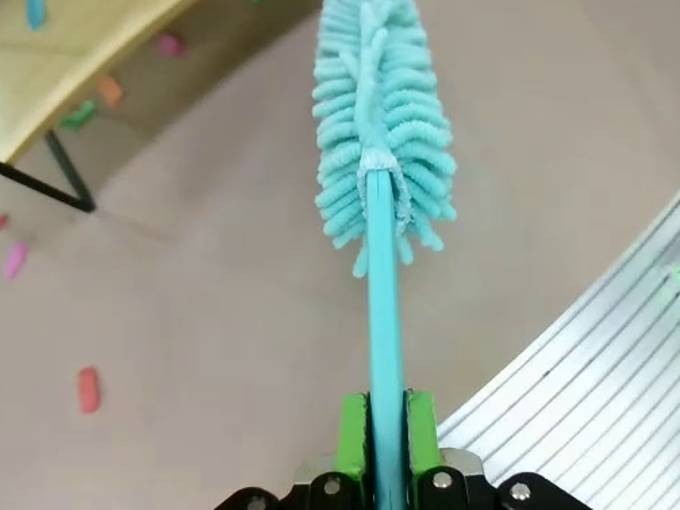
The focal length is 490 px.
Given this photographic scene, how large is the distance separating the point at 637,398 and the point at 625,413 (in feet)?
0.09

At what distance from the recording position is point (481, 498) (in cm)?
9.6

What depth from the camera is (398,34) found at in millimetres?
212

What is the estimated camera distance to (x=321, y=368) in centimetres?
44.9

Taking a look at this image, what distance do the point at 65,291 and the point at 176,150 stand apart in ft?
0.64

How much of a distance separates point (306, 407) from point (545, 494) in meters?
0.37

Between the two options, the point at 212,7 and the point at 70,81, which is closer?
the point at 70,81

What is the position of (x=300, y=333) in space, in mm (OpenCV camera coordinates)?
(-37, 73, 455)

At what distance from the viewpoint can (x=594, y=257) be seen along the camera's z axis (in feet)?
1.47

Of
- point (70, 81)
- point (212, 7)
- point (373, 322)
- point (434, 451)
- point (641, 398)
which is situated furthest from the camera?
point (641, 398)

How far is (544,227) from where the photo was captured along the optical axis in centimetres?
45.6

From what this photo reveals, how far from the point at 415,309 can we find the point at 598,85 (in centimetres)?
32.6

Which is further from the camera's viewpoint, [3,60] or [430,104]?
[3,60]

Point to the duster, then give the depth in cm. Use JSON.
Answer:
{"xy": [384, 152], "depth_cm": 18.3}

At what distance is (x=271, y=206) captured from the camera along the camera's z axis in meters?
0.47

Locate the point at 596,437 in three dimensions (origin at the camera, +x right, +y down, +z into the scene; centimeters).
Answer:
(33.7, 23.6, 55.2)

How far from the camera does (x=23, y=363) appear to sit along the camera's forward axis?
469mm

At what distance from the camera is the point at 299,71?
49.6 centimetres
